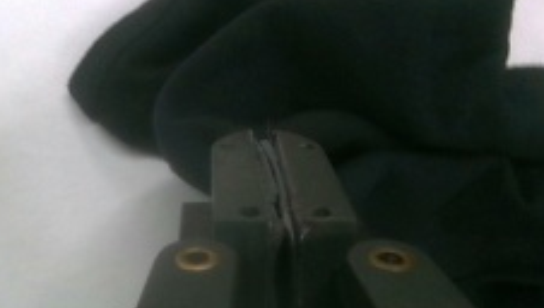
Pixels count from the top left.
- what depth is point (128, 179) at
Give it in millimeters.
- 209 mm
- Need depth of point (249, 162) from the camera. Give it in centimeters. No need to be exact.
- 10 cm
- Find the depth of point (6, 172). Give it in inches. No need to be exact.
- 7 in
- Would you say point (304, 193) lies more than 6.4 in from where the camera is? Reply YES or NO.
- NO
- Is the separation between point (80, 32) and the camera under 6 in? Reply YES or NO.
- NO
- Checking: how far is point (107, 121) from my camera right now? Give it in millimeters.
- 213 mm
